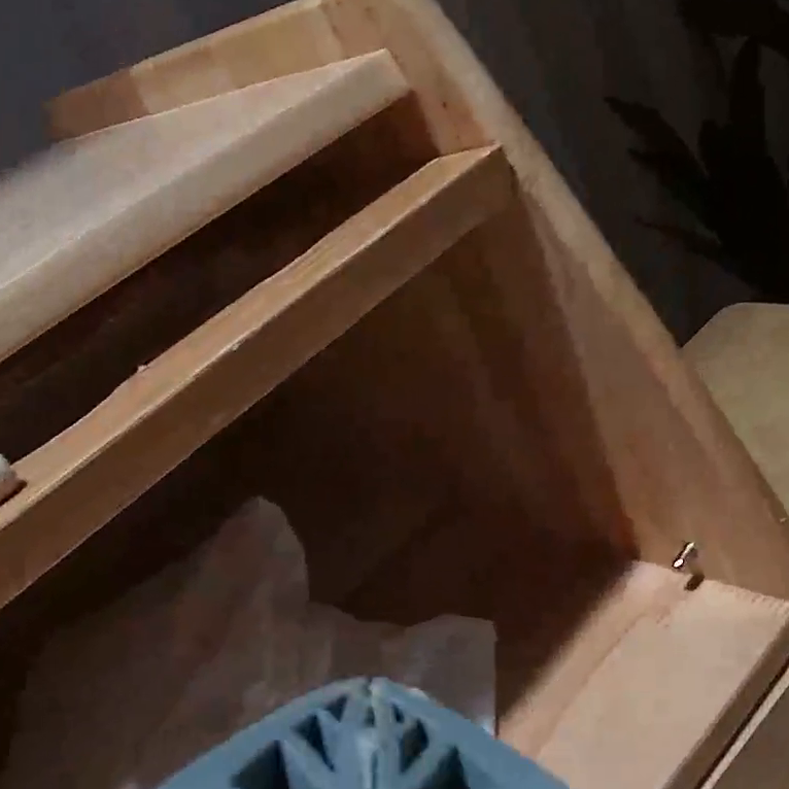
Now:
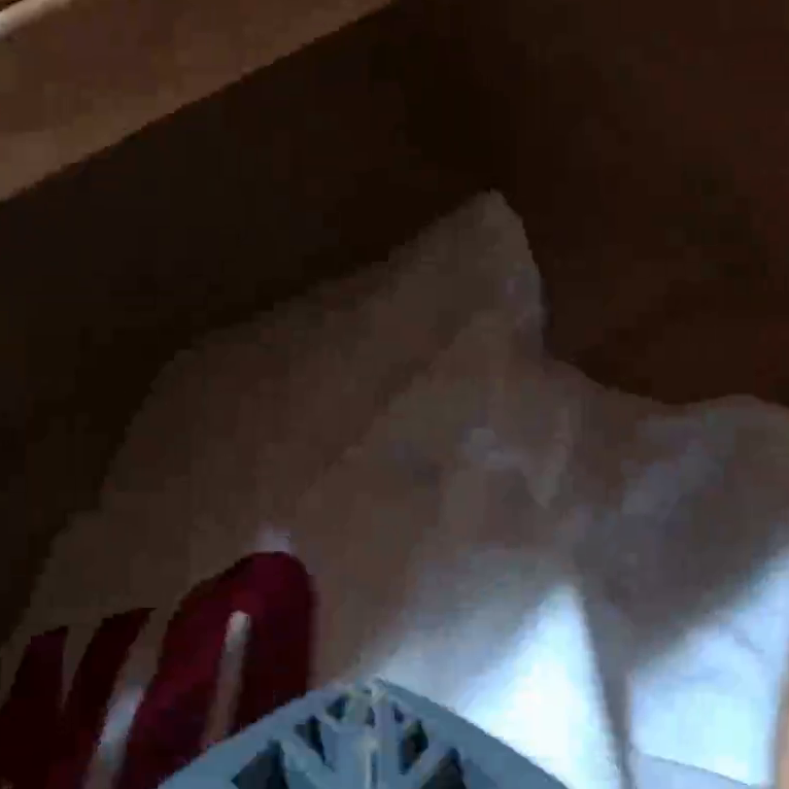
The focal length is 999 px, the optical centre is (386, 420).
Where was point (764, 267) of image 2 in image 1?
[469, 502]
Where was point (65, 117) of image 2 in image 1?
out of view
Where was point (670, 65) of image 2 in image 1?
[373, 375]
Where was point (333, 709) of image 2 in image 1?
on the gripper
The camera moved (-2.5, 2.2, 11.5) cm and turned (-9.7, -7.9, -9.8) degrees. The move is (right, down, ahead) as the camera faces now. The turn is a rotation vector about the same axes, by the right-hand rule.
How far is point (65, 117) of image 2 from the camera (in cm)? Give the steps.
Match in image 1: out of view, so can't triangulate
Estimated depth: about 10.4 cm
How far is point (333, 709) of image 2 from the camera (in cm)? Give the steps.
Match in image 1: it moves with the camera, so can't triangulate
Estimated depth: about 11.3 cm
